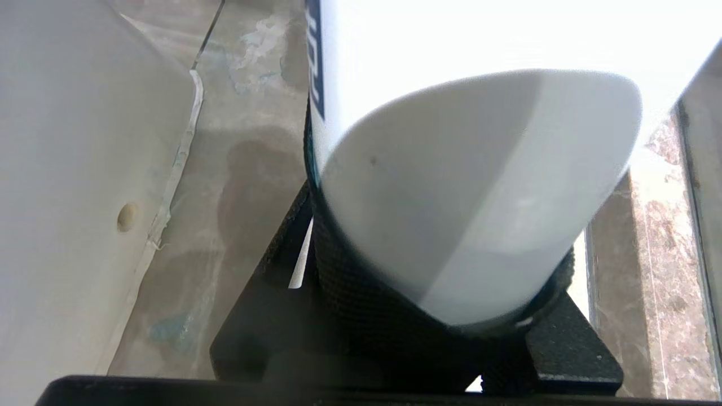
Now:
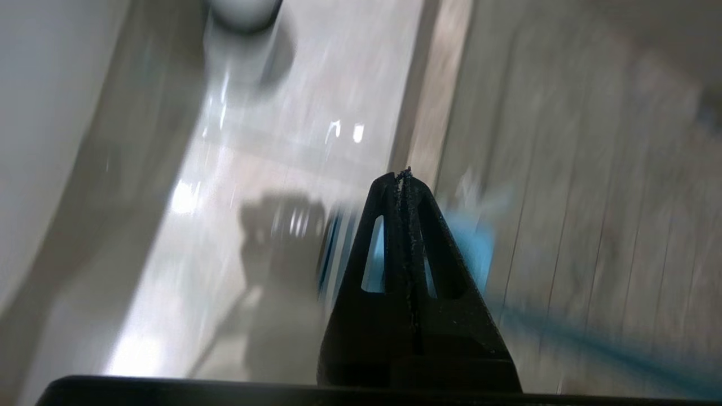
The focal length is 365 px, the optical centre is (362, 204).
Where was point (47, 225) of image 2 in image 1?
out of view
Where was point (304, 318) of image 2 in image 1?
out of view
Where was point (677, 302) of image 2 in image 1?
out of view
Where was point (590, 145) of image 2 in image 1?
out of view
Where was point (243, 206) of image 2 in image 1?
out of view
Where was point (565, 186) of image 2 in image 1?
out of view
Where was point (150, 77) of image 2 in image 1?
[179, 332]
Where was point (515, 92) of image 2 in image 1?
out of view
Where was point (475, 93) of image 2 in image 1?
out of view
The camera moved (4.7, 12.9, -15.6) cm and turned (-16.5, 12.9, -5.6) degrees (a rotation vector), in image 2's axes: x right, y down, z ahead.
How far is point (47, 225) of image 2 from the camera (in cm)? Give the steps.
Same point in image 1: out of view, so can't triangulate
Depth ≈ 32.9 cm
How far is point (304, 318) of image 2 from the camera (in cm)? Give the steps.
Same point in image 1: out of view, so can't triangulate
Depth ≈ 40.5 cm
